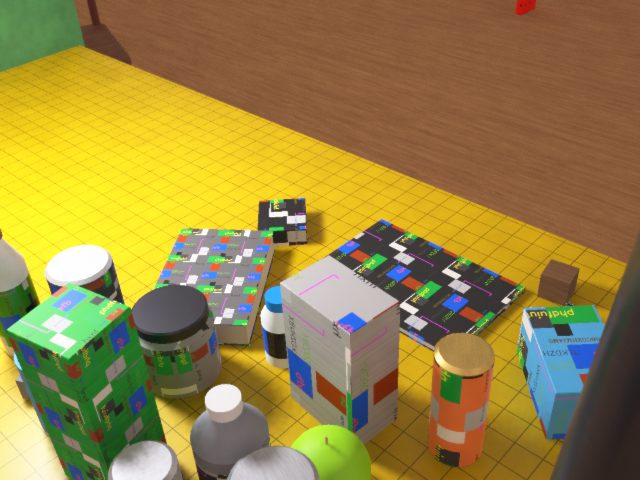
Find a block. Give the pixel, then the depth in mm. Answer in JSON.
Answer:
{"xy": [558, 282], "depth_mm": 850}

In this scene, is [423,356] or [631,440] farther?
[423,356]

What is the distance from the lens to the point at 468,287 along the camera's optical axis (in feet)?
2.90

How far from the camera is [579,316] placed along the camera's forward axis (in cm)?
74.8

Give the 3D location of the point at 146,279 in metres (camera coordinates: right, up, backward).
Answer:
(-0.230, -0.052, -0.942)

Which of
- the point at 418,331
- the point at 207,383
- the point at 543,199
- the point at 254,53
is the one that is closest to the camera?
the point at 207,383

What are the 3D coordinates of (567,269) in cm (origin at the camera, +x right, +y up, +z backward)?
(30.1, -3.6, -86.4)

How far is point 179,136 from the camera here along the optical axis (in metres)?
1.27

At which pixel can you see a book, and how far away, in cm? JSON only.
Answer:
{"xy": [428, 283], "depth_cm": 89.5}

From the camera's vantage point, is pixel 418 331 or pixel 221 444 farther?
pixel 418 331

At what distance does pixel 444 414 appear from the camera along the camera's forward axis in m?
0.64

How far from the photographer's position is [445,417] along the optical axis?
0.65m

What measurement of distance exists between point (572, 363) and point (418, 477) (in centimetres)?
18.7

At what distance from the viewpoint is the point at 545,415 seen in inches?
27.63

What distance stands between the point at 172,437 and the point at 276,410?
0.11 m

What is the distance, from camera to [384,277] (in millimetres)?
909

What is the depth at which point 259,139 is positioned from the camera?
1.25 m

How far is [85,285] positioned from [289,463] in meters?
0.34

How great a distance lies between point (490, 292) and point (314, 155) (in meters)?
0.44
